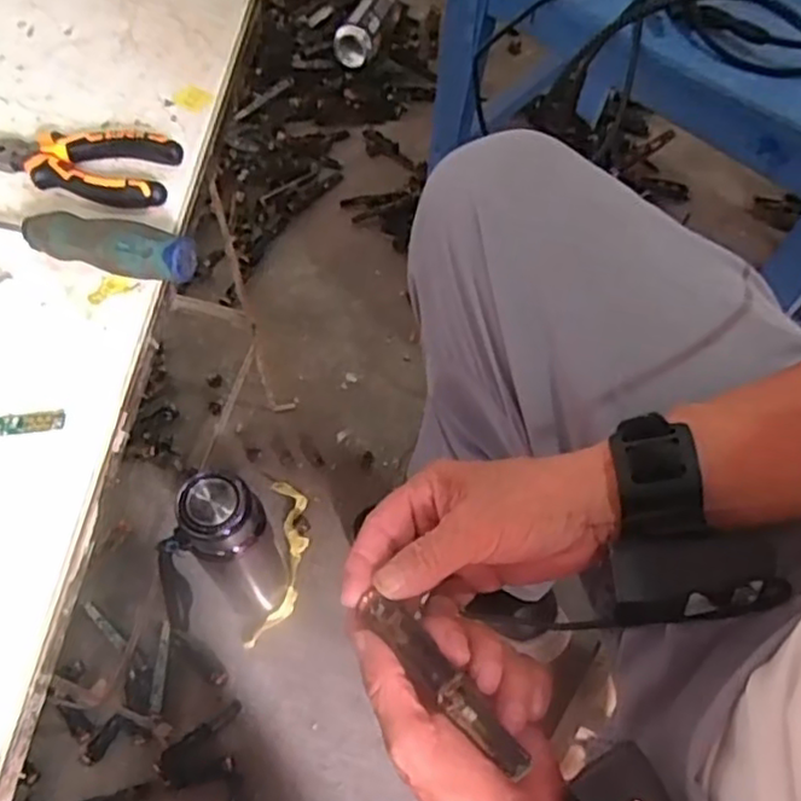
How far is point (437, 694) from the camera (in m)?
0.326
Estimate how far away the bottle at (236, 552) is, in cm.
72.0
